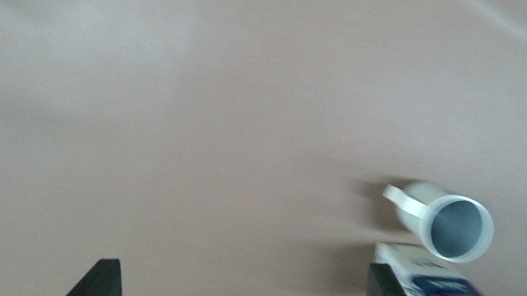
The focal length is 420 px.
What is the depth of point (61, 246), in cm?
57.9
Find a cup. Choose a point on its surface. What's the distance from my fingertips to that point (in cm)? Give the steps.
Where the fingertips would meet: pixel (244, 286), depth ≈ 16.4 cm
Cup: pixel (454, 226), depth ≈ 57.4 cm
Ahead = object depth - fingertip depth = 57.4 - 16.4 = 41.0 cm
Right of the fingertips ≈ 26.2 cm
Down from the fingertips ≈ 7.4 cm
Straight-line distance = √(ahead² + right² + down²) = √(41.0² + 26.2² + 7.4²) = 49.2 cm
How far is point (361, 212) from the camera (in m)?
0.599
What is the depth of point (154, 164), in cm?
57.6
